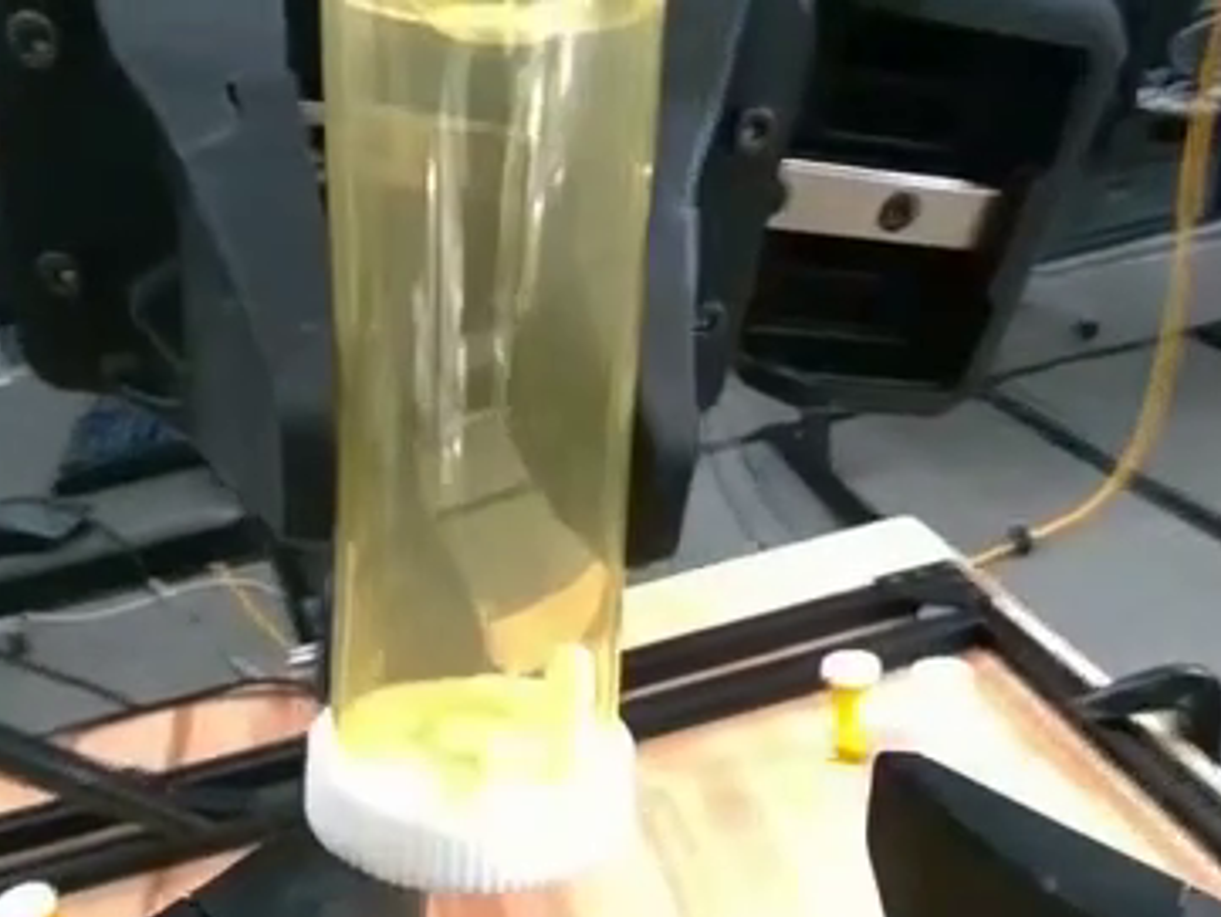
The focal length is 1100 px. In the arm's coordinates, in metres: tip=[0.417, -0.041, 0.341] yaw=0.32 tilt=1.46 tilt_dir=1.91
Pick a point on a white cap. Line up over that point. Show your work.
White cap: pixel (471, 810)
Spot straight below the gripper: (669, 794)
Offset right in the picture ≈ -0.015 m
Offset up in the picture ≈ -0.023 m
Picture right, in the arm's axes = (cos(yaw), sin(yaw)) = (cos(0.32), sin(0.32)) = (0.949, 0.315)
Picture up, in the arm's axes = (-sin(yaw), cos(yaw)) = (-0.315, 0.949)
Move = offset right × picture right + offset up × picture up = -0.015 × (0.949, 0.315) + (-0.023) × (-0.315, 0.949) = (-0.007, -0.027) m
Target = tip + move = (0.417, -0.041) + (-0.007, -0.027) = (0.410, -0.068) m
Length of the move = √((-0.007)² + (-0.027)²) = 0.028 m
Lined up before the move (within 0.02 m)? 0.028 ≥ 0.02, so no
